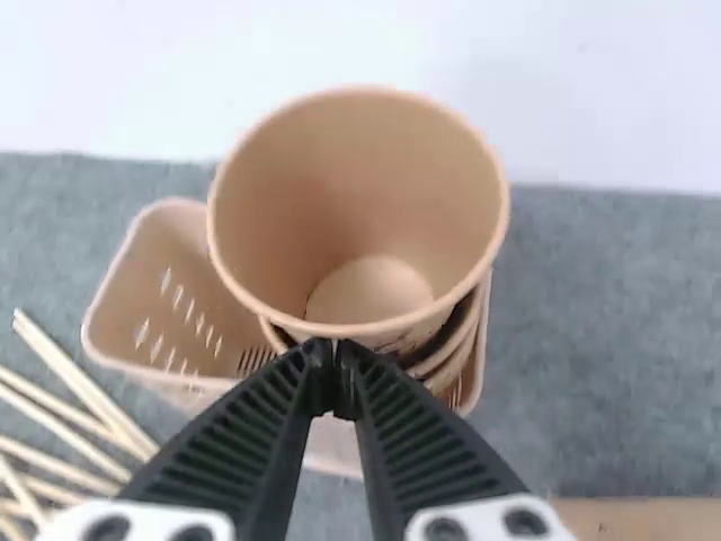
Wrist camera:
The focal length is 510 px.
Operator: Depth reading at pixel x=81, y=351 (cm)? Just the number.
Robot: 36.2
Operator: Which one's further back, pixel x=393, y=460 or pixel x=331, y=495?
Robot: pixel x=331, y=495
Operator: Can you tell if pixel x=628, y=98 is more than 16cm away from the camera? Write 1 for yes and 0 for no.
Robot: 1
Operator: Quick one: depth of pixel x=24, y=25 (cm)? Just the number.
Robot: 34.9
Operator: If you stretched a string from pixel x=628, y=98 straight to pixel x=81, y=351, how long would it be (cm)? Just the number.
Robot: 40.6
